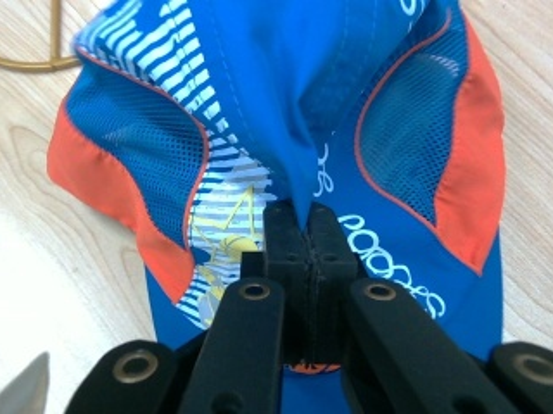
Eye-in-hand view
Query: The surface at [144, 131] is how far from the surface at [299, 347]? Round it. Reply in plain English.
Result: ~4 inches
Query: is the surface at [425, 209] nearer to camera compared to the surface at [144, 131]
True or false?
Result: False.
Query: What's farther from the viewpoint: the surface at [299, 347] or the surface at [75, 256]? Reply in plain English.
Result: the surface at [75, 256]
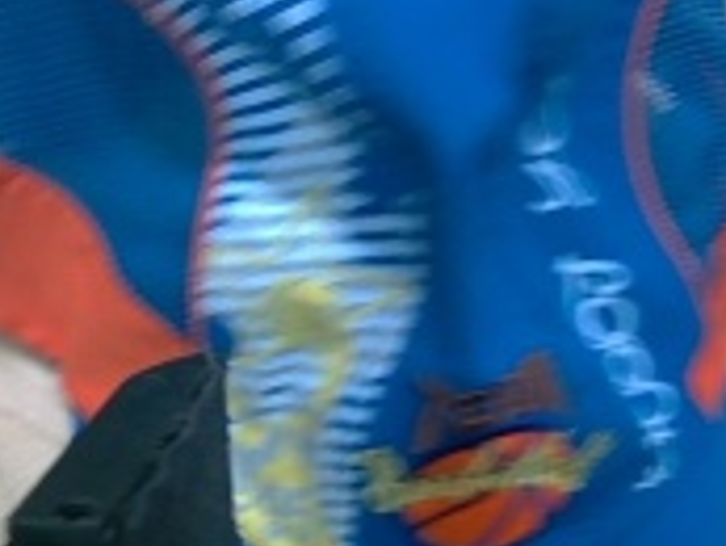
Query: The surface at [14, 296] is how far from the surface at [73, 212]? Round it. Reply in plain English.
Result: ~1 inch
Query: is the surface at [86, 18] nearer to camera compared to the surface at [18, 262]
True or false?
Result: True.
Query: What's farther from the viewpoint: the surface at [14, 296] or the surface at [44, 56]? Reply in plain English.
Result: the surface at [14, 296]
